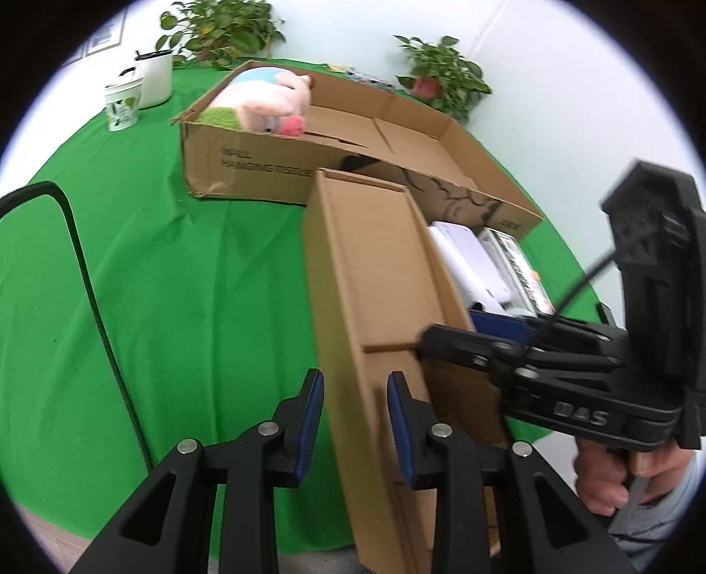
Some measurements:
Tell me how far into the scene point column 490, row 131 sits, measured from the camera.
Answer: 81.0 cm
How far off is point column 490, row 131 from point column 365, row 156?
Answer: 99.5 cm
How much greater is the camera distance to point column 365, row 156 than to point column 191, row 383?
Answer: 6.6 cm
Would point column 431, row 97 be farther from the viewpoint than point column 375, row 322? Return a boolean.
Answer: true
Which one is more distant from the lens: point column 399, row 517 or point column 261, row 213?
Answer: point column 261, row 213
